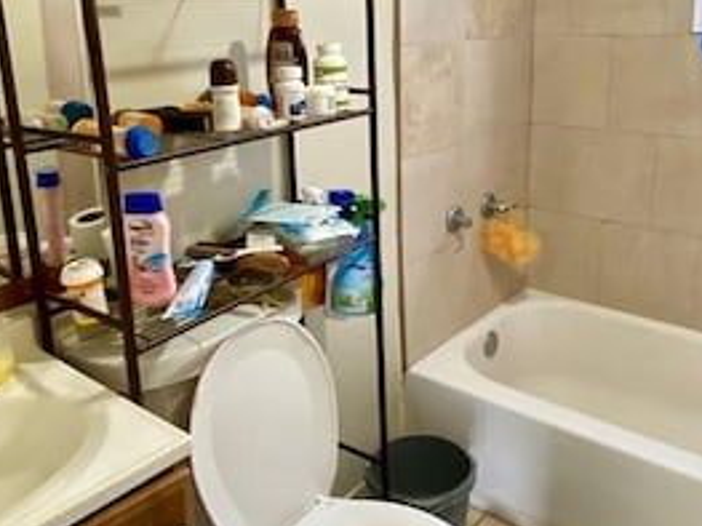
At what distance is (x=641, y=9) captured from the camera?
2.14m

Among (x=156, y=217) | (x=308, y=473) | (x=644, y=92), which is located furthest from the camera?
(x=644, y=92)

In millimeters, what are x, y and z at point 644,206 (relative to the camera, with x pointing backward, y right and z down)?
(-2340, 1012, -202)

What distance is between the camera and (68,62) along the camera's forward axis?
1.28 metres

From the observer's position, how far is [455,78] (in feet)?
6.88

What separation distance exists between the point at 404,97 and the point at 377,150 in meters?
0.19

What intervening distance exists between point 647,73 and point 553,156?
1.47 ft

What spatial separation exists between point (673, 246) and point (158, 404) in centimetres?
176

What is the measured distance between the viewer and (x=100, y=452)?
1.07 meters

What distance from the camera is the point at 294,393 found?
1.51m

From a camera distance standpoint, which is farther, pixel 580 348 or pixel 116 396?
pixel 580 348

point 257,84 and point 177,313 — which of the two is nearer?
point 177,313

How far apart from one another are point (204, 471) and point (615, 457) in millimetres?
1066

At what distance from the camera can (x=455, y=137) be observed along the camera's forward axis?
217cm

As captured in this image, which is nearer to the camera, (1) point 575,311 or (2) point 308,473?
(2) point 308,473

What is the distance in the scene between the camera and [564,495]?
6.46ft

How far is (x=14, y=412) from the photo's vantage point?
4.04 ft

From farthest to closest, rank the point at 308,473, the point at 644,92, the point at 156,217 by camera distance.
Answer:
the point at 644,92
the point at 308,473
the point at 156,217

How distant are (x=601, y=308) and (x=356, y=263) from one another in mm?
1224

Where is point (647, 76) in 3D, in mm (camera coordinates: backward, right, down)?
(-2196, 982, -622)

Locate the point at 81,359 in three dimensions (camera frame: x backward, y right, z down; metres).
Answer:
(-1.32, -0.47, 0.16)

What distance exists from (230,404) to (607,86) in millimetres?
1661

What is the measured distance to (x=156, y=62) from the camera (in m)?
1.40
